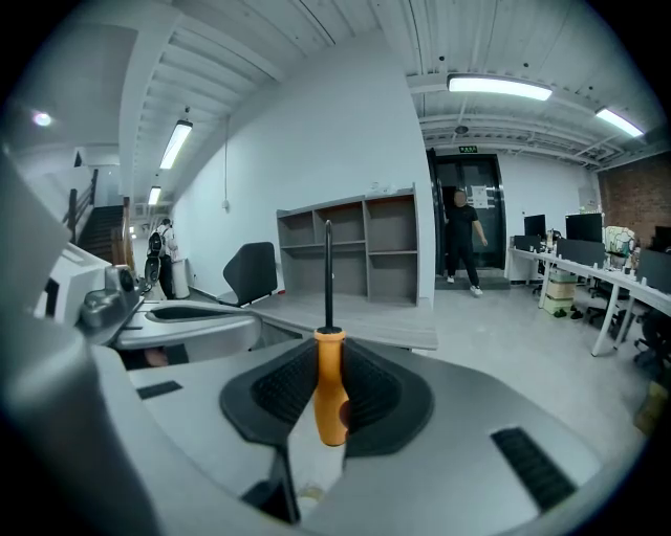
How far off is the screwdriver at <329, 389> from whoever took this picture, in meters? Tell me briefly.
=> The range from the camera to the screwdriver at <329, 389> is 0.104 meters.
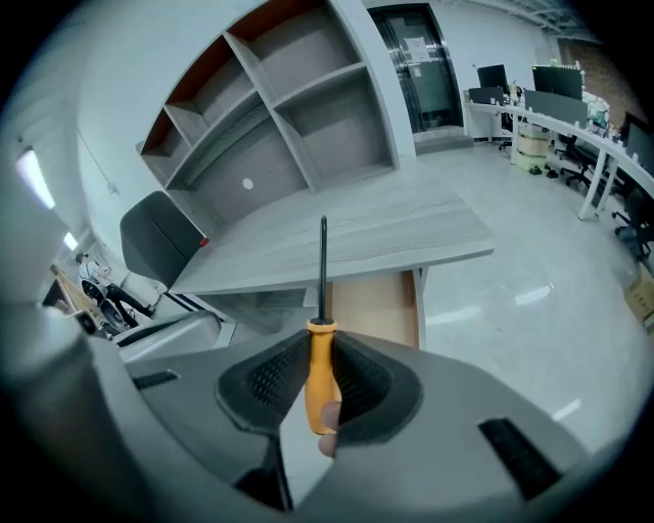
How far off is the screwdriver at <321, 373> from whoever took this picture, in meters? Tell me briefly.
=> The range from the camera to the screwdriver at <321, 373> is 0.101 meters.
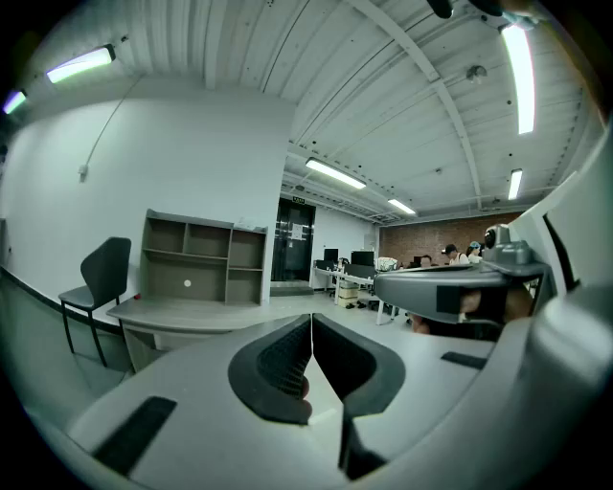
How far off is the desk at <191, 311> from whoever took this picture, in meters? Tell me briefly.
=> The range from the camera to the desk at <191, 311> is 0.698 meters.
